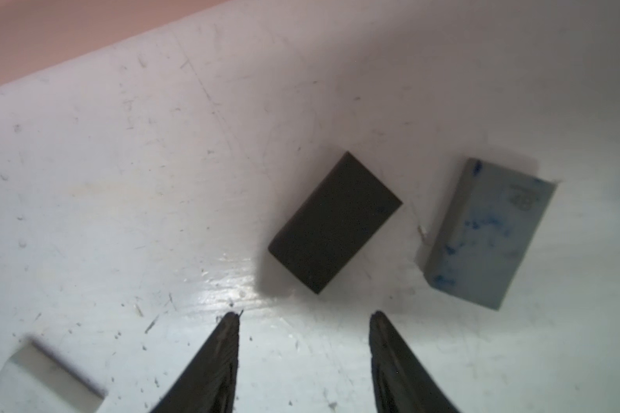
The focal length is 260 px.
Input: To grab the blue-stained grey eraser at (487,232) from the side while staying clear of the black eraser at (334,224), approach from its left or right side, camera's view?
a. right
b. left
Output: a. right
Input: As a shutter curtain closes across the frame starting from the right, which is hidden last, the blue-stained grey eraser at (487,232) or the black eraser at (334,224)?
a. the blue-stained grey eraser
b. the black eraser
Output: b. the black eraser
